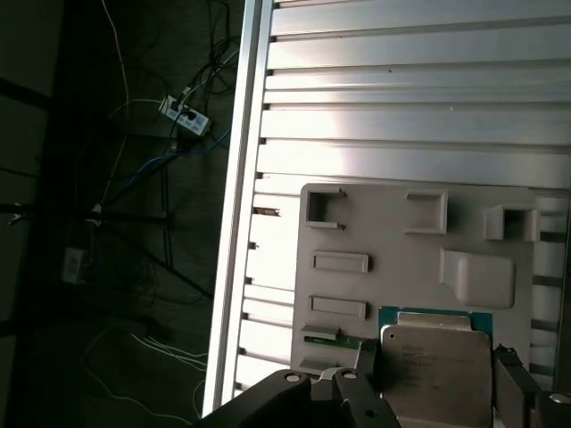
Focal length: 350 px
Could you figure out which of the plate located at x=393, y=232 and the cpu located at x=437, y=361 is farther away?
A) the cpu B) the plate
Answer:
B)
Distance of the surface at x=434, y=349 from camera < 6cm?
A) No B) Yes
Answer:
A)
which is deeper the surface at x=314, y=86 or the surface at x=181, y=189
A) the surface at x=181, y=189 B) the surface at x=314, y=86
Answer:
A)
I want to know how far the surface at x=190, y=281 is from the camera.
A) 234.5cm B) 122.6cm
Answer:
B)
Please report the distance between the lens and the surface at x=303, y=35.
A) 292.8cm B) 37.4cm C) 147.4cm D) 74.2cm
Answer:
B)
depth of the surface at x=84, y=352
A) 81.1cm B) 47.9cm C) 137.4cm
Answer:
C)
